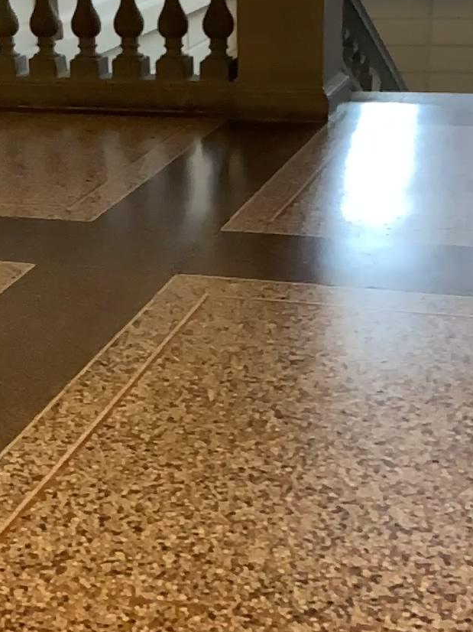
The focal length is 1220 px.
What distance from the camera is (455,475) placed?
9.86ft

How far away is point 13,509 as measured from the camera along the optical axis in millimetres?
2860

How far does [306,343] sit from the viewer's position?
3754 mm

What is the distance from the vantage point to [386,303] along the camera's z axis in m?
4.05

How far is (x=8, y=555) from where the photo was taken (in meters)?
2.68

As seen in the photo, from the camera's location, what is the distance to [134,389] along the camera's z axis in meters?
3.46

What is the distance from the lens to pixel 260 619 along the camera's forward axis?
8.07ft

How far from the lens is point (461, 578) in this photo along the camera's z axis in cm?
259

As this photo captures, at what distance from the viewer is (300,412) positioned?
10.9 feet
